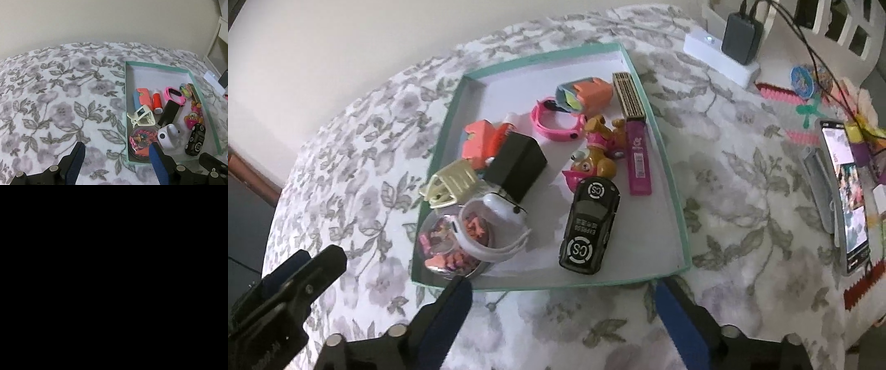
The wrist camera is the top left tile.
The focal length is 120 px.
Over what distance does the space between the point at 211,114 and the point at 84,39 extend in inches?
23.31

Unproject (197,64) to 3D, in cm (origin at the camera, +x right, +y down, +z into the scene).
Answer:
(38.6, -14.6, 47.3)

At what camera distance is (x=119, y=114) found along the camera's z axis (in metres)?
0.281

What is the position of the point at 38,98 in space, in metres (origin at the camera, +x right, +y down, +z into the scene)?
(-0.218, 0.009, 0.312)

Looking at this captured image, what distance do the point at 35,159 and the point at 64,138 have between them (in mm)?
86

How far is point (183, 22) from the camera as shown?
45.8cm

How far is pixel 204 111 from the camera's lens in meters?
0.276

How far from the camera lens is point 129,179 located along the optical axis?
18.3cm

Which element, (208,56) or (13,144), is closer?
(13,144)

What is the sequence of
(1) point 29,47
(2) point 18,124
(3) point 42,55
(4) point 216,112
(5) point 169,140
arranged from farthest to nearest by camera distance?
(1) point 29,47
(3) point 42,55
(4) point 216,112
(2) point 18,124
(5) point 169,140

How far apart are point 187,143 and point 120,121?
0.164 m

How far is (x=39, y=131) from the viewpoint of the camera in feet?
0.796

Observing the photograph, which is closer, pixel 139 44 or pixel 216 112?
pixel 216 112

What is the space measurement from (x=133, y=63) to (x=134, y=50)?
0.144 m

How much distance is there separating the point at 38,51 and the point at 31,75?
0.219m

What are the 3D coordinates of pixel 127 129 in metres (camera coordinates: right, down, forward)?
(0.027, 0.075, 0.246)

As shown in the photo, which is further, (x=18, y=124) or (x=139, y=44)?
(x=139, y=44)

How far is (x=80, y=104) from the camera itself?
0.979 feet

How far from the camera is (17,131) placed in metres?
0.237

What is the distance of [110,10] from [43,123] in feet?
1.619

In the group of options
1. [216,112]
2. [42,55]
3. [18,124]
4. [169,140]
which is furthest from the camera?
[42,55]

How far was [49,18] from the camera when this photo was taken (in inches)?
17.62

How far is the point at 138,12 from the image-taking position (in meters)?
0.452
